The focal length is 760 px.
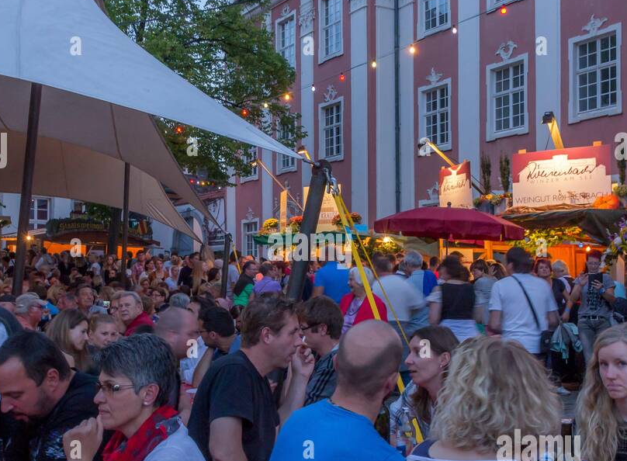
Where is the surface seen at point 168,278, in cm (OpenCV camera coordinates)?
(-295, 97, 1536)

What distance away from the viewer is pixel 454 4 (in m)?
20.5

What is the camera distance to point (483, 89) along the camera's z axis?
19484 millimetres

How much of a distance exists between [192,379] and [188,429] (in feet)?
6.77

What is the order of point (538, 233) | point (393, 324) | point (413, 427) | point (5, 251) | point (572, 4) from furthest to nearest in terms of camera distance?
point (5, 251)
point (572, 4)
point (538, 233)
point (393, 324)
point (413, 427)

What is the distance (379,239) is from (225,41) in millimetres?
6165

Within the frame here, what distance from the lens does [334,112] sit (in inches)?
968

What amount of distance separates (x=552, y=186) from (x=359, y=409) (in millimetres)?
12656

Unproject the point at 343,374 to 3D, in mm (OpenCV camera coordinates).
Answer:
(104, 502, 2614)

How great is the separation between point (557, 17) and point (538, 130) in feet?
8.48

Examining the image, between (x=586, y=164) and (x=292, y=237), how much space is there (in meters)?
6.62

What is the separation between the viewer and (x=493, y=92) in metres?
19.3

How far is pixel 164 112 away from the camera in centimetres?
509

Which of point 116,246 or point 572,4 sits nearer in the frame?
point 116,246

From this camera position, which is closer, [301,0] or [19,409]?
[19,409]

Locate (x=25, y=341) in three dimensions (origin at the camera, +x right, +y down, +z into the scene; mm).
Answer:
(-1220, 469, 3181)

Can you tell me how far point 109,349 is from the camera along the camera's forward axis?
2.82 meters

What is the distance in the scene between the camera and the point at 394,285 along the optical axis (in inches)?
290

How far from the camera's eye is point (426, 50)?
70.7 ft

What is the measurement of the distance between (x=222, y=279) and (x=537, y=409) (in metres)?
8.63

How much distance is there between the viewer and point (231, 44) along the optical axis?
19.1 metres

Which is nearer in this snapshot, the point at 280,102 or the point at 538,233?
the point at 538,233

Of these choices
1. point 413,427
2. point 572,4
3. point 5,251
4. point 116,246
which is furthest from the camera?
point 5,251
